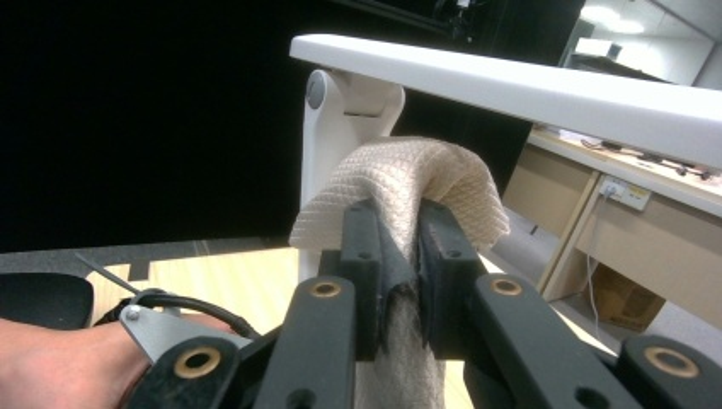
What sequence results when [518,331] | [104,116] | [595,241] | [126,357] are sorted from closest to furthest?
[518,331] → [126,357] → [104,116] → [595,241]

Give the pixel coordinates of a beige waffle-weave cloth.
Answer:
(399,174)

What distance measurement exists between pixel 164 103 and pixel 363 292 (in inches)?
32.51

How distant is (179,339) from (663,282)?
1.759 m

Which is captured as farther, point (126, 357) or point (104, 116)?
point (104, 116)

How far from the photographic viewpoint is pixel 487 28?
111.7cm

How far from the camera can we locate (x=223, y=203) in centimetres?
90.7

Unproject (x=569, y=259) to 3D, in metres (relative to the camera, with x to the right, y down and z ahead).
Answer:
(0.946, 0.243, 1.655)

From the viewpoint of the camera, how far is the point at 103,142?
73.5 centimetres

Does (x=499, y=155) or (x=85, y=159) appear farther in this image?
(x=499, y=155)

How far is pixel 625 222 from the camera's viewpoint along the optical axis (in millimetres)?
1472

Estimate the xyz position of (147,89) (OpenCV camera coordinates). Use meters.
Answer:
(-0.424, -0.233, 0.733)

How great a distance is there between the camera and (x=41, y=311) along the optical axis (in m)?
0.313

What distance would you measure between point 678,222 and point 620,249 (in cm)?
22.4

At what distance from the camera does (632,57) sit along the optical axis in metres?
3.508

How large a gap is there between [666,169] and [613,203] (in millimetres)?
255

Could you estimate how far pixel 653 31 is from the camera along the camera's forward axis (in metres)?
3.395

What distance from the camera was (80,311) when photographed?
1.071 feet
